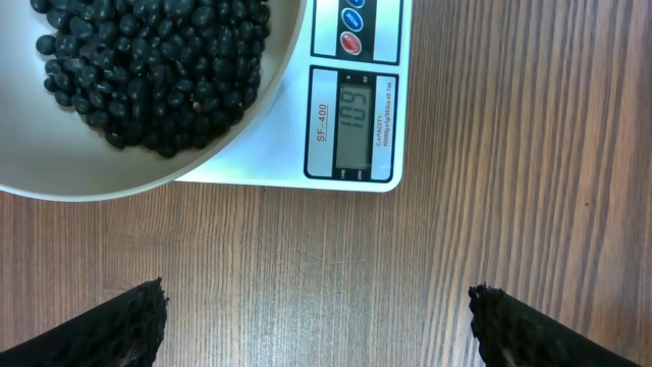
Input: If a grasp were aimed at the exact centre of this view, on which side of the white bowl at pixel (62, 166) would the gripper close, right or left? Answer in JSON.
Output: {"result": "right"}
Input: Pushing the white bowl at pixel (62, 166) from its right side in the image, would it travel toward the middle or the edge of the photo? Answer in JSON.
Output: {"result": "the edge"}
